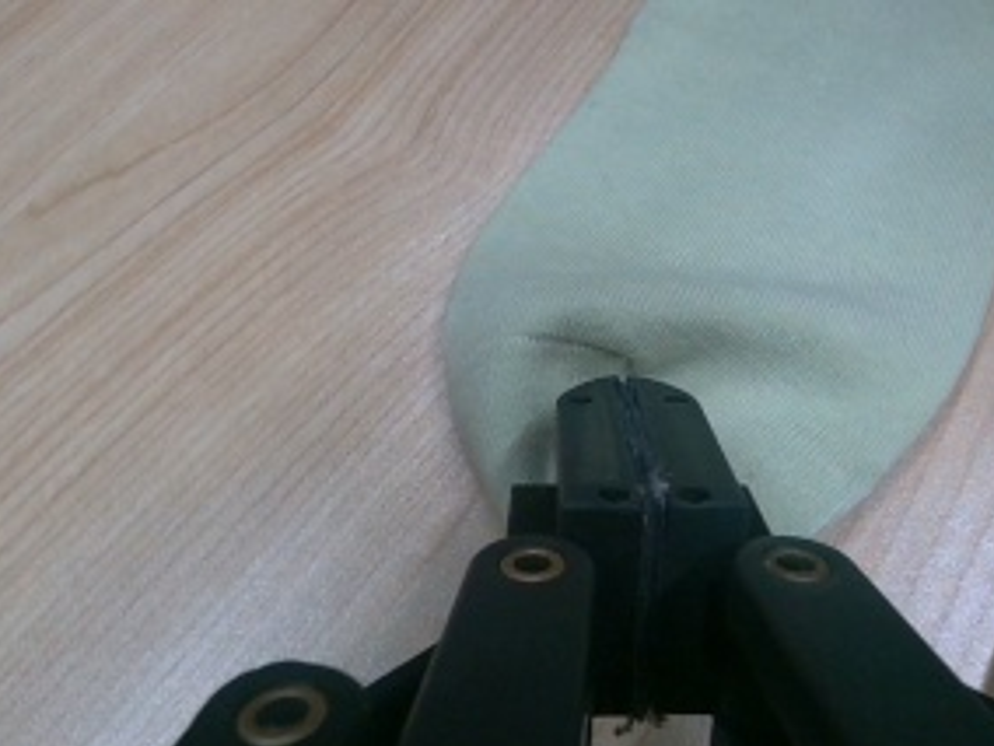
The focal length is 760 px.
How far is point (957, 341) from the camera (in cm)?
12.1
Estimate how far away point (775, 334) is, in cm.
10.3
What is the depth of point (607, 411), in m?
0.09
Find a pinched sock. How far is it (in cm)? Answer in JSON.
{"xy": [743, 243], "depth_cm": 12.8}
